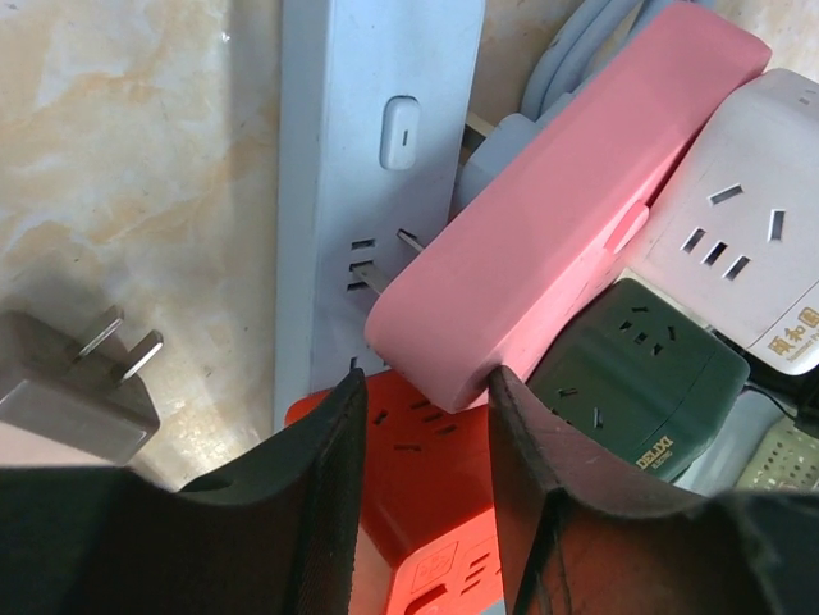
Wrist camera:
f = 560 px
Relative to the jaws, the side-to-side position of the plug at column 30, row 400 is 3 in to the left.
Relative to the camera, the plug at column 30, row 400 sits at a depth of 5 in.
